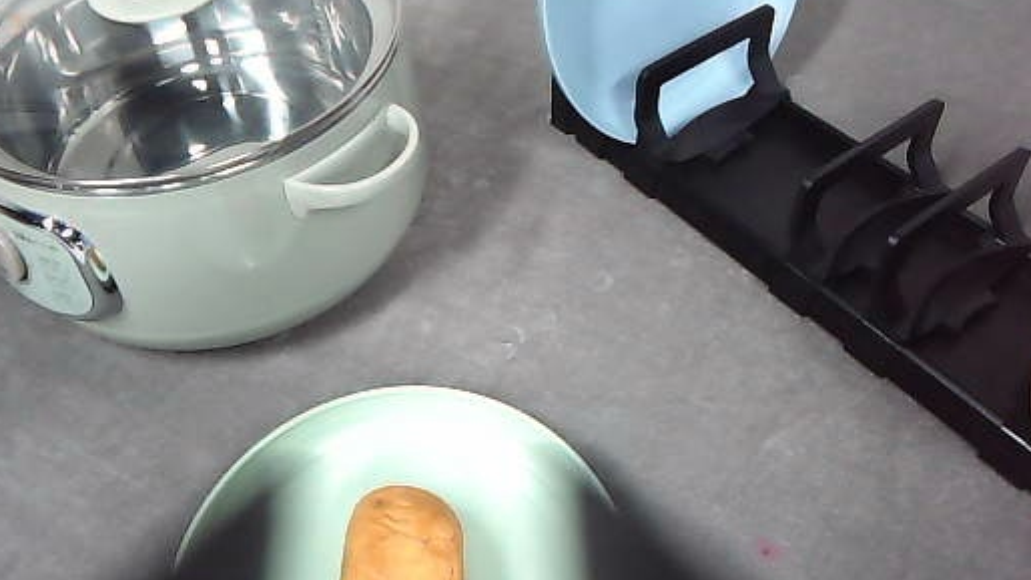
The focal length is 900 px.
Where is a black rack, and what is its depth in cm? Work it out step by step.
Position in the image: (929, 292)
Endpoints: (788, 305), (944, 106)
Apparent size = √((944 - 788)² + (305 - 106)²) = 253 px
Real size ≈ 13.4 cm
Depth = focal length · real size / apparent size = 900 · 13.4 / 253 = 47.7 cm
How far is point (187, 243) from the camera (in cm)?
41.7
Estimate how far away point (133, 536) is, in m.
0.437
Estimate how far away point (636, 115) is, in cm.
54.3
